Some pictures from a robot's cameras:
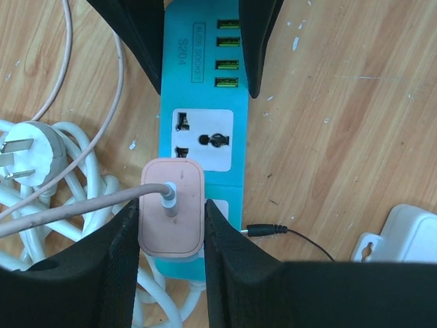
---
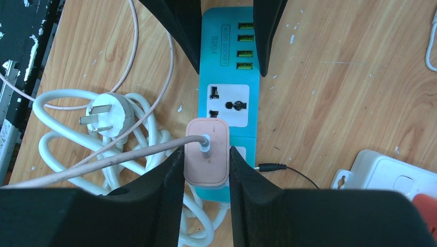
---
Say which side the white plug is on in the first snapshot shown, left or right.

left

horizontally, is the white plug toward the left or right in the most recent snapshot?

left

